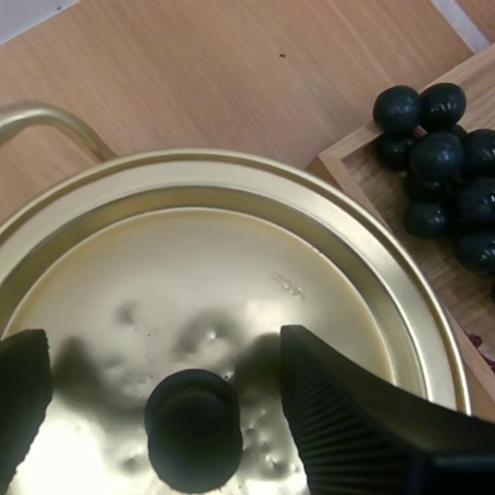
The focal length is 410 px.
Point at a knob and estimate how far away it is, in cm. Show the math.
Pixel: (192, 428)
Endpoints: (147, 436), (240, 426)
Span in the image = √((240 − 147)² + (436 − 426)²) = 94 px
Real span ≈ 2.3 cm
Depth = focal length × real span / span in the image = 410 × 2.3 / 94 = 10.0 cm
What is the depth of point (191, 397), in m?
0.100
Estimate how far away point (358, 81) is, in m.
0.225
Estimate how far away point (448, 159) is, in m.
0.170
